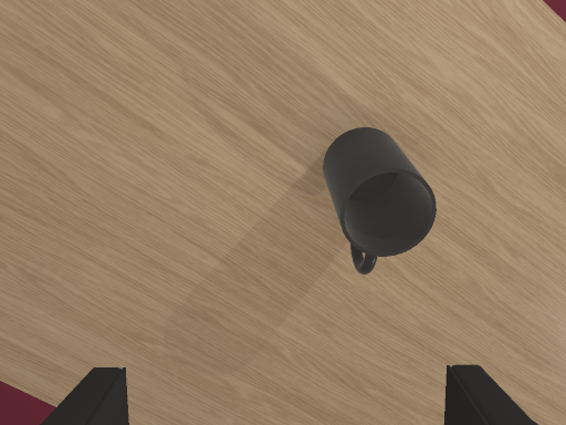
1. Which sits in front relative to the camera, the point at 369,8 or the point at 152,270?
The point at 369,8
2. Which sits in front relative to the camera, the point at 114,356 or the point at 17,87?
The point at 17,87
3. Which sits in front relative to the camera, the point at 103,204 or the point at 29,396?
The point at 103,204
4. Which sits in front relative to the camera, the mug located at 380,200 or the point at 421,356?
The mug located at 380,200
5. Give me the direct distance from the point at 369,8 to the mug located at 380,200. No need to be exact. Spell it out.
Sixteen centimetres
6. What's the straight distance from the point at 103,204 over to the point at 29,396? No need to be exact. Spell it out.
One hundred twenty-nine centimetres
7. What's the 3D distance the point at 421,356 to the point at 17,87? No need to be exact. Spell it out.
Forty-six centimetres
